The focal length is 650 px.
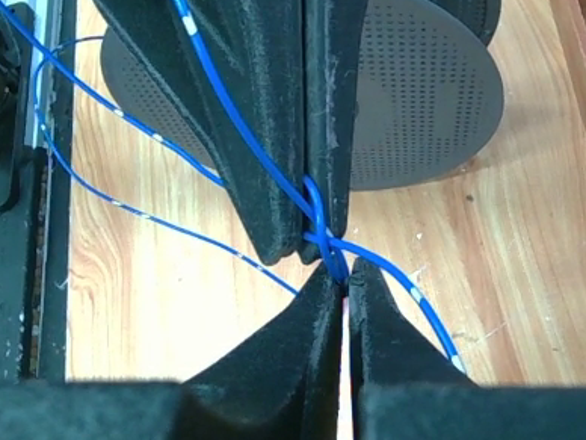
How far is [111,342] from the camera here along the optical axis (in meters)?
0.43

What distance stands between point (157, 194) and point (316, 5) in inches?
14.50

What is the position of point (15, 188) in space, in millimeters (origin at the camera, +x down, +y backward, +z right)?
(-24, -503, -200)

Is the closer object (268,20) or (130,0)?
(268,20)

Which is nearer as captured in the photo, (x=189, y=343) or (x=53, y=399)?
(x=53, y=399)

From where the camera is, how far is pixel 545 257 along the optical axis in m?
0.36

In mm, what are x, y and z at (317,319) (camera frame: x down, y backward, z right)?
(16, -105, 4)

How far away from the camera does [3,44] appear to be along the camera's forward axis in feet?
1.82

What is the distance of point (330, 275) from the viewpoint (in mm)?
129

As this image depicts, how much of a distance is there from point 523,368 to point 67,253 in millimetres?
313

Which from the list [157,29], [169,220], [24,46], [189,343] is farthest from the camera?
[24,46]

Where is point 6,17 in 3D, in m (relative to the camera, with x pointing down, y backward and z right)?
(-0.168, -0.560, -0.233)

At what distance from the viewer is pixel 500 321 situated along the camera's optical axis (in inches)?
14.06

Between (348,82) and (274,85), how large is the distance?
0.01 meters

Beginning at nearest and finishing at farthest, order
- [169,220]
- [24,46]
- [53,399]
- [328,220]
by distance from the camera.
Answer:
[53,399]
[328,220]
[169,220]
[24,46]

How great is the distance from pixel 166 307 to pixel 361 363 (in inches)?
13.94

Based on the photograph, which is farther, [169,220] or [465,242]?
[169,220]

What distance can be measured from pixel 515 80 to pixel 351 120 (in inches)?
12.95

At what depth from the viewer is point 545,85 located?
0.41 m

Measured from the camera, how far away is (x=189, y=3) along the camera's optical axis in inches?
5.11

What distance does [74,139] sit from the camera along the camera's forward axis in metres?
0.51

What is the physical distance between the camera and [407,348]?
91mm

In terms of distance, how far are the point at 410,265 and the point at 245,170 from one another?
27.0cm
